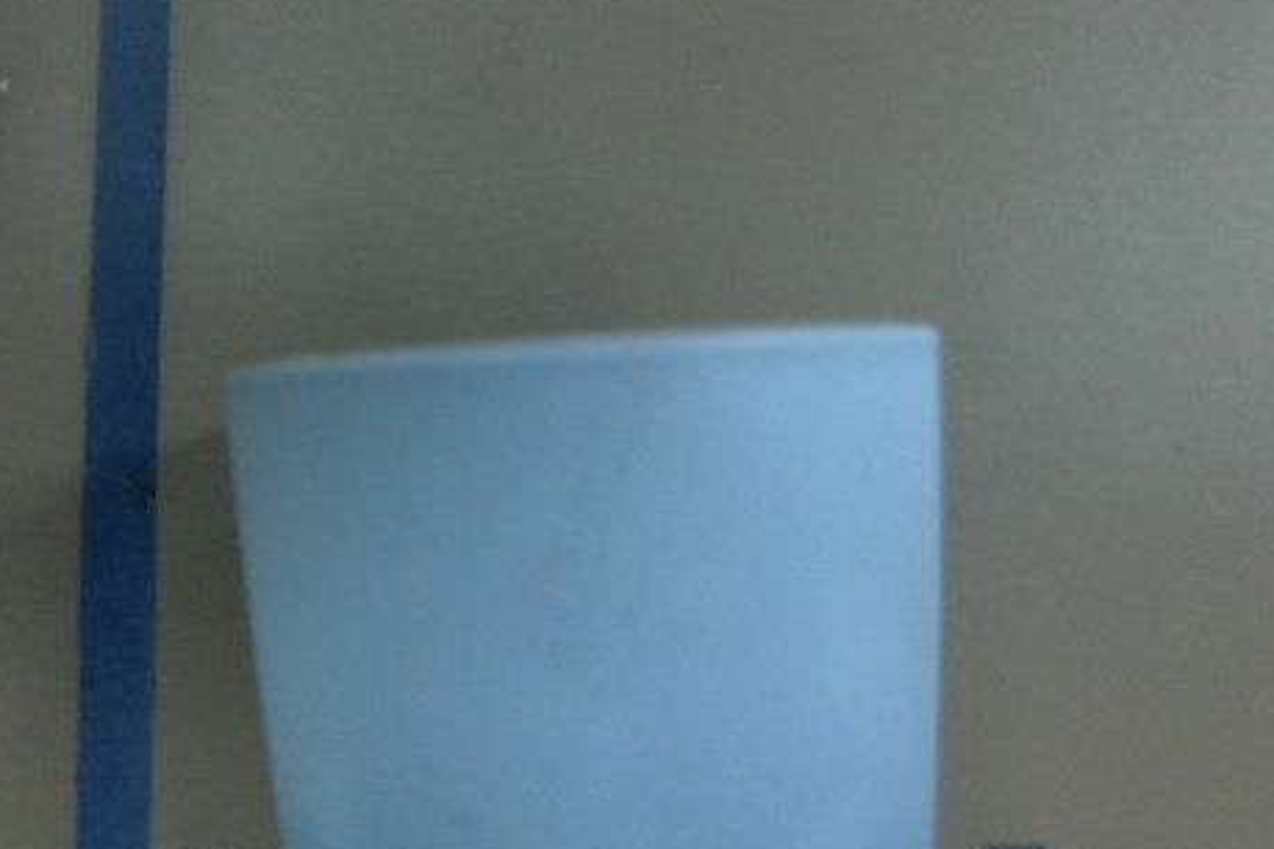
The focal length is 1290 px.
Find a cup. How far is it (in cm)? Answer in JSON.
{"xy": [595, 592], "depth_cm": 15.8}
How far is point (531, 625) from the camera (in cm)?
15.8
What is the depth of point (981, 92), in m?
0.203
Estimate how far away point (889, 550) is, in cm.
17.9
